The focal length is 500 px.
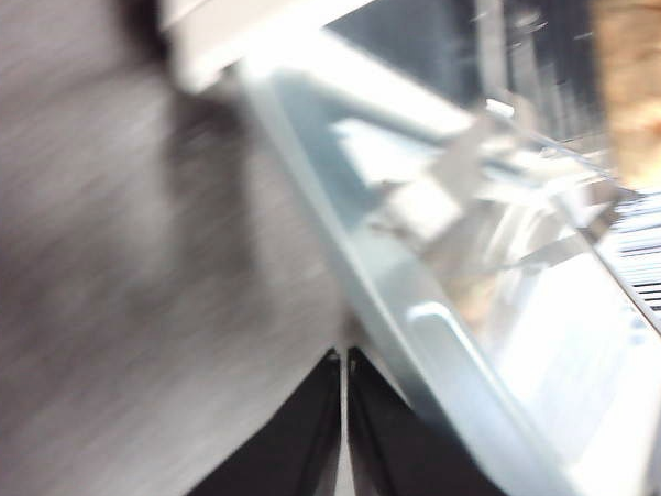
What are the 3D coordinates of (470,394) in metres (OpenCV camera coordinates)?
(0.042, 0.044, 0.150)

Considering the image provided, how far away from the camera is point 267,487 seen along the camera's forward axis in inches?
2.70

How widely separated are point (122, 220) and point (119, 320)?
28 mm

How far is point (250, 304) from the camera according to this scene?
17.7 centimetres

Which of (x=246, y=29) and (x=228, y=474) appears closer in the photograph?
(x=228, y=474)

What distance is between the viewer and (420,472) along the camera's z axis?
0.232ft

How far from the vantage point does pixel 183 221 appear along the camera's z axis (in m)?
0.159

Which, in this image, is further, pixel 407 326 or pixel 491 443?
pixel 407 326

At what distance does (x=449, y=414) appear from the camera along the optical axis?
0.382 ft

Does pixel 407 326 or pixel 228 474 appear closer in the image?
pixel 228 474

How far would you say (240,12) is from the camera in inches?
4.60

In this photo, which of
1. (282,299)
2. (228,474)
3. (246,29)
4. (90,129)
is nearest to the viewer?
(228,474)

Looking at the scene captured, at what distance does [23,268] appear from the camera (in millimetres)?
122

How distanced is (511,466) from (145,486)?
0.329ft

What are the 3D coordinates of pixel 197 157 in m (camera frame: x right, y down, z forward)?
(-0.044, -0.030, 0.167)

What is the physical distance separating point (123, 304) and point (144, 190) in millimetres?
34

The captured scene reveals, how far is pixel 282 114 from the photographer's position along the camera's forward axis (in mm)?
159

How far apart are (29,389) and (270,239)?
0.092 metres

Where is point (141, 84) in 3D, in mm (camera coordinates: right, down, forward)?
(-57, -50, 154)

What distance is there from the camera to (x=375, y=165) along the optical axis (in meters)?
0.211

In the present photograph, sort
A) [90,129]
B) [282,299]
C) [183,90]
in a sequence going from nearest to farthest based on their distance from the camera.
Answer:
[90,129], [183,90], [282,299]

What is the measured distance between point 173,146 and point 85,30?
0.039m

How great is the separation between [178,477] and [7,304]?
0.068m
